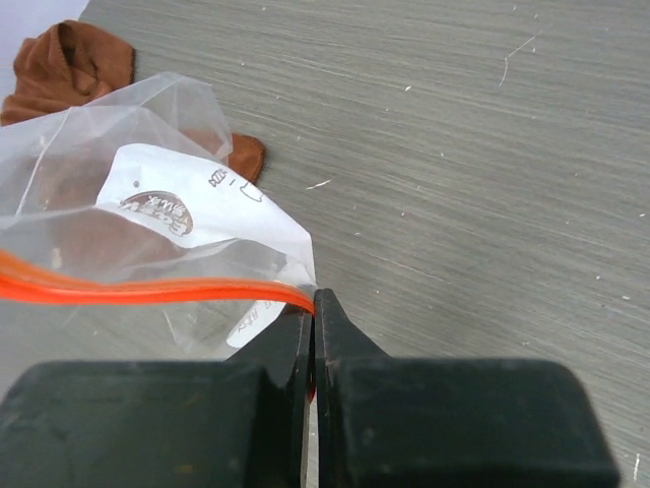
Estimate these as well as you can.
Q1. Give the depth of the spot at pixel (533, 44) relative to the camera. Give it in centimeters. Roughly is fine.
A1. 35 centimeters

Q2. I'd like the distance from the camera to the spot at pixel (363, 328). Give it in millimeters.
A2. 330 millimeters

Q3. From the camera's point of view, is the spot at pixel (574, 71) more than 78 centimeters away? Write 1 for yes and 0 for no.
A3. 0

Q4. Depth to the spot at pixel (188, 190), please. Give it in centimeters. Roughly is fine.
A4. 17 centimeters

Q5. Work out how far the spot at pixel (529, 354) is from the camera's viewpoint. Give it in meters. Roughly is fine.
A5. 0.29 meters

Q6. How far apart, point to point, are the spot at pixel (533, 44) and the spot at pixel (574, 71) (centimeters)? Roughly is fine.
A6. 4 centimeters

